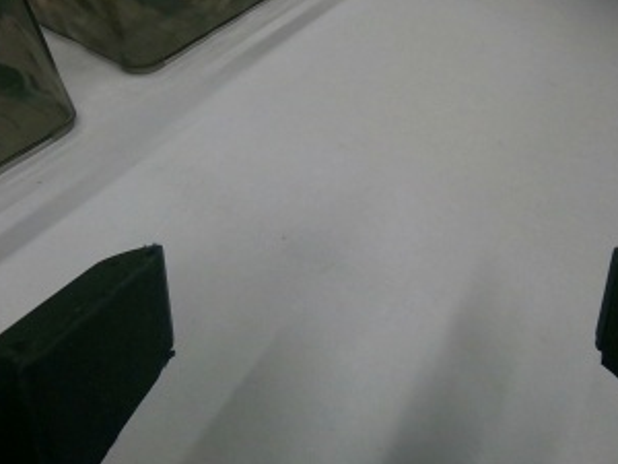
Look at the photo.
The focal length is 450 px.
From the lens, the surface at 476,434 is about 0.118 meters away.
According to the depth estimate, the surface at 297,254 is 0.150 meters from the camera.
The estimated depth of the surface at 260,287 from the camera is 0.142 meters.
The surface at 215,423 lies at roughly 0.118 meters from the camera.
